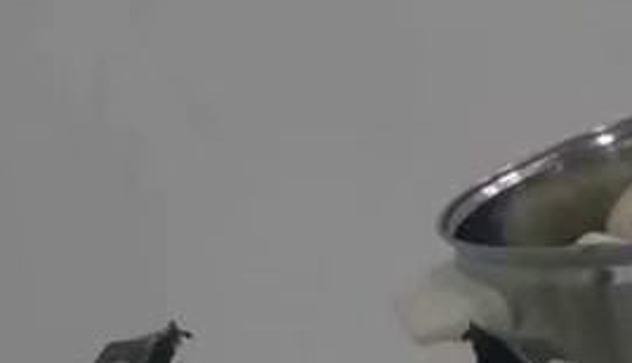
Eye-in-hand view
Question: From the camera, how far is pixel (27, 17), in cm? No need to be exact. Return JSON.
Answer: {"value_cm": 62}

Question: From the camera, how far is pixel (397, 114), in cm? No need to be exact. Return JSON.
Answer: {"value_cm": 70}

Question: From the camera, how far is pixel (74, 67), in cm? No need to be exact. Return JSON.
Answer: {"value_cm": 64}

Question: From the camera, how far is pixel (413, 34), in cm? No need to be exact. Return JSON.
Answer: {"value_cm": 69}

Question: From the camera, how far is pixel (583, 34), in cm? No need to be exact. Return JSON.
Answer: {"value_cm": 72}

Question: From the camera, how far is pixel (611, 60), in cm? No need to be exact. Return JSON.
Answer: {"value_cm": 72}

